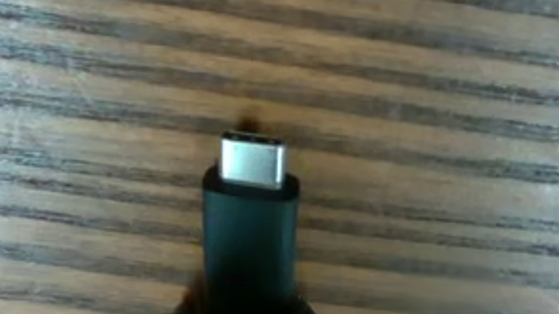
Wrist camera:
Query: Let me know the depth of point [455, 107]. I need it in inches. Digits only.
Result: 3.1
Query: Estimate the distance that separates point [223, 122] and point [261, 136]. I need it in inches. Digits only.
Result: 0.2
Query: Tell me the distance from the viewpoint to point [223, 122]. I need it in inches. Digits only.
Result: 3.1
